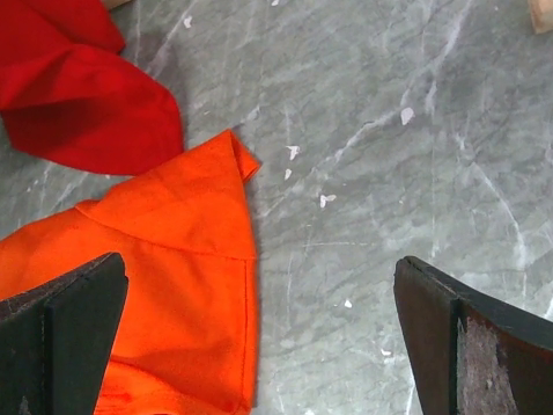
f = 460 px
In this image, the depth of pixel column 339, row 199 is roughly 29.5 centimetres.
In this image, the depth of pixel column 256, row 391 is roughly 30.1 centimetres.
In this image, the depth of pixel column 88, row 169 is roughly 38.2 centimetres.
